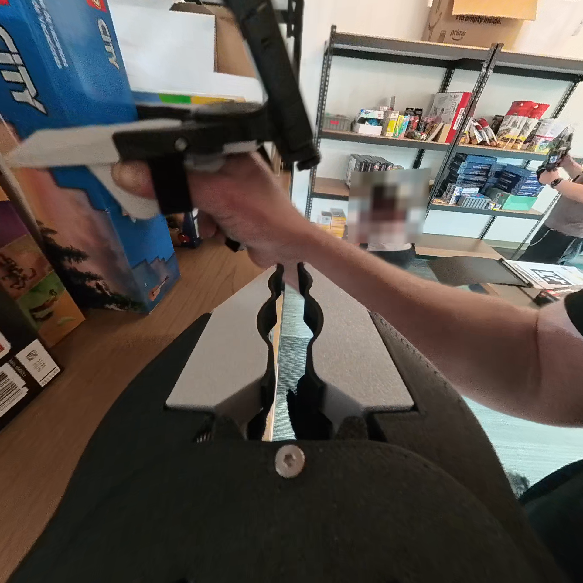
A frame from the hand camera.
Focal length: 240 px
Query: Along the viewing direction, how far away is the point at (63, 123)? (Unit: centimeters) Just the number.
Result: 16
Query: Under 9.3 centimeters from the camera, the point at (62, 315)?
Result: Nope
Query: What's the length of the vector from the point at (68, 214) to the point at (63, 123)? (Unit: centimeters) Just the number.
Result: 7
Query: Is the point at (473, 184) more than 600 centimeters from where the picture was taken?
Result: Nope
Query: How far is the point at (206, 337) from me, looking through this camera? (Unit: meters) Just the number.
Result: 0.08
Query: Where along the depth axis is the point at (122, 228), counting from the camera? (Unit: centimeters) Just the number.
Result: 22
